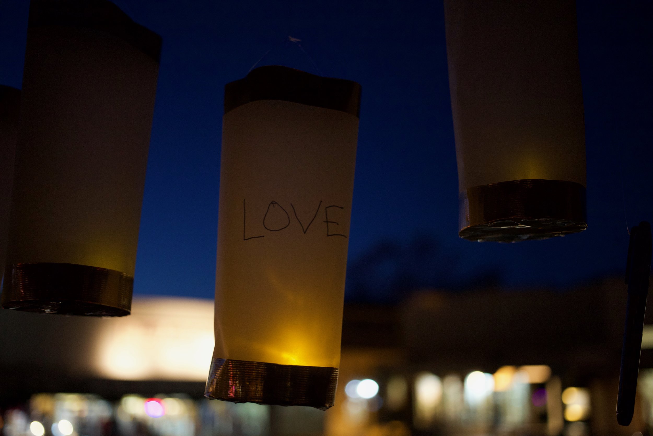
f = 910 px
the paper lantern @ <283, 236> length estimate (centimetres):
21.7
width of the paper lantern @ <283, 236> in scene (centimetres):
8.4
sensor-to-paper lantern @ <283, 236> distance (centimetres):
59.0
